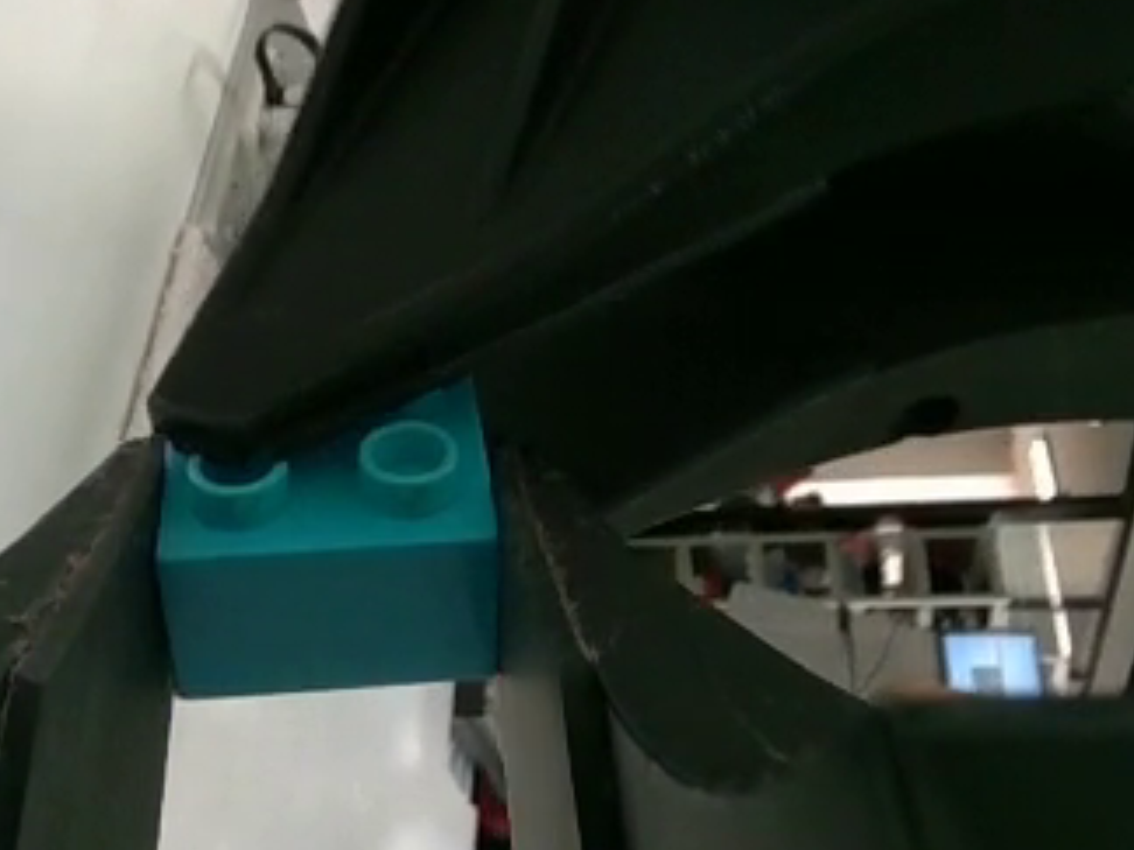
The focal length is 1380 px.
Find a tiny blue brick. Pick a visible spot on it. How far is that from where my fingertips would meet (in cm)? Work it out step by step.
Where the fingertips would meet: at (335, 474), depth ≈ 14.9 cm
Tiny blue brick: at (341, 564), depth ≈ 12.4 cm
Ahead = object depth - fingertip depth = 12.4 - 14.9 = -2.5 cm
Right of the fingertips ≈ 0.2 cm
Down from the fingertips ≈ 0.5 cm
Straight-line distance = √(ahead² + right² + down²) = √((-2.5)² + 0.2² + 0.5²) = 2.6 cm
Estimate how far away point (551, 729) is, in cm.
9.8
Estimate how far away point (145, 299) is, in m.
0.575
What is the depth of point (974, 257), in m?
0.165
